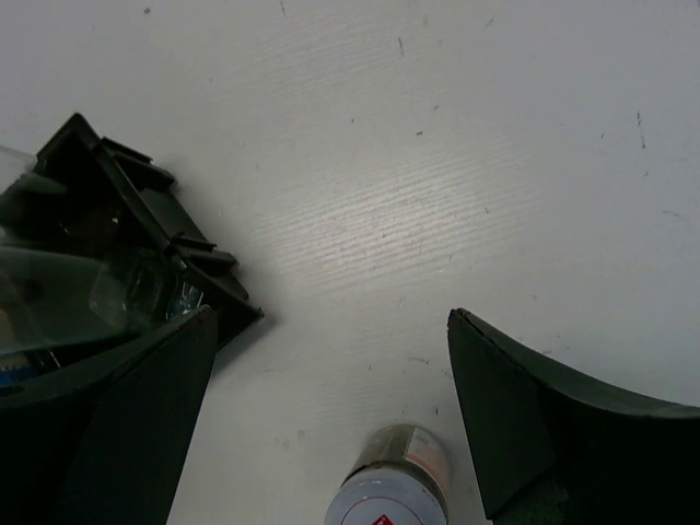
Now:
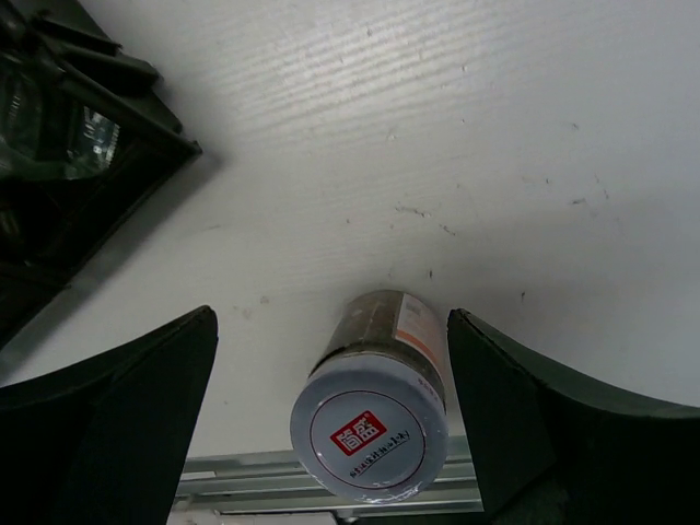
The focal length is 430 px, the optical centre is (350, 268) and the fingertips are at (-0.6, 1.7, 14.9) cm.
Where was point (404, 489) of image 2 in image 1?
out of view
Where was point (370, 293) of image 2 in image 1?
[387, 427]
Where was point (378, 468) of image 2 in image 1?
out of view
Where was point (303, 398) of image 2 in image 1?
[334, 504]
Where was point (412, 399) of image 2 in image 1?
[419, 506]
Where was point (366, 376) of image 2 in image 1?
[383, 486]
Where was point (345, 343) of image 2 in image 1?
[366, 463]
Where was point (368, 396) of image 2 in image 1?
[384, 502]
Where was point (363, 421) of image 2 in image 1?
[381, 523]
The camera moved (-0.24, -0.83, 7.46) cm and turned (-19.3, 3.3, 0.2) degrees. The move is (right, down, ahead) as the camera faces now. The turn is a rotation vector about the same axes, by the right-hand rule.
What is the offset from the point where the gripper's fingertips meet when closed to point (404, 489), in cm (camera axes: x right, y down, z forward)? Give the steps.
In image 1: out of view, so can't triangulate
Estimated depth ≈ 16.5 cm
Right of the camera = (x - centre x) × depth / focal length = (404 - 350) × 16.5 / 430 = 2.1 cm
Down from the camera = (y - centre y) × depth / focal length = (489 - 268) × 16.5 / 430 = 8.5 cm
Offset = (right, down, depth) - fingertips = (2.1, 8.5, 16.5) - (-0.6, 1.7, 14.9) = (2.7, 6.8, 1.6) cm
Is that point where the fingertips would close? no
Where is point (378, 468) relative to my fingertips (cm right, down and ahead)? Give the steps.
In image 1: out of view, so can't triangulate
Estimated depth ≈ 16.4 cm
Right of the camera = (x - centre x) × depth / focal length = (378 - 350) × 16.4 / 430 = 1.1 cm
Down from the camera = (y - centre y) × depth / focal length = (468 - 268) × 16.4 / 430 = 7.6 cm
Offset = (right, down, depth) - fingertips = (1.1, 7.6, 16.4) - (-0.6, 1.7, 14.9) = (1.7, 5.9, 1.5) cm
Is that point where the fingertips would close? no
